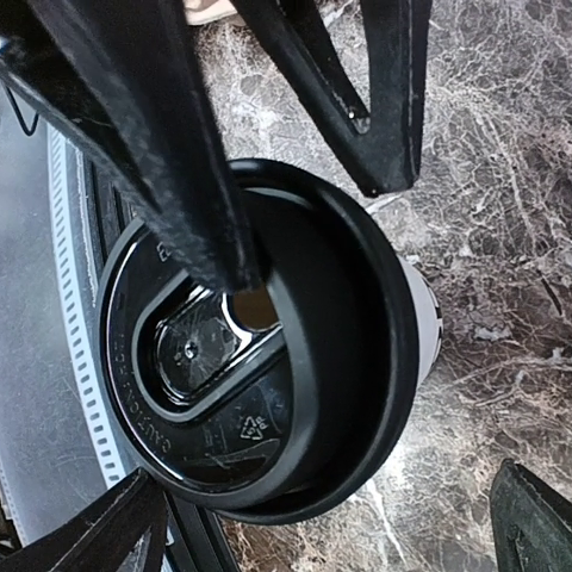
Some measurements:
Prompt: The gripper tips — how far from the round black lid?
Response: My estimate: 5 centimetres.

